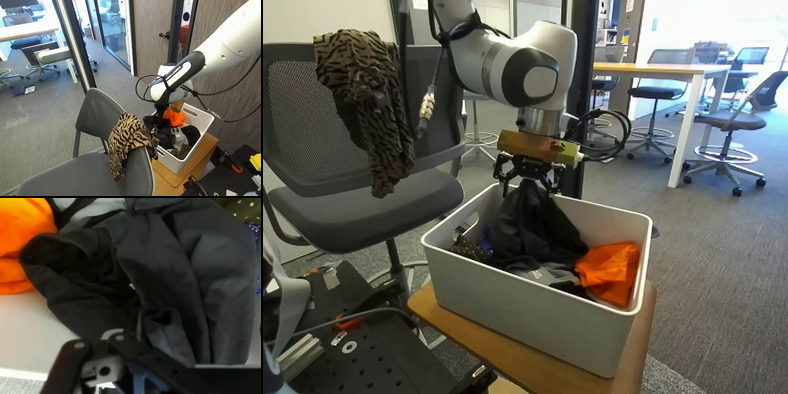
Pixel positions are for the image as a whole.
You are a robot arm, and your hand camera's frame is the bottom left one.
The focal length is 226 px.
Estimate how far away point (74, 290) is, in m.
0.214
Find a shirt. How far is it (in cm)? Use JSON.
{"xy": [189, 265], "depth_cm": 19.5}
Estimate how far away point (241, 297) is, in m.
0.192
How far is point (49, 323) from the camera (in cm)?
22.5
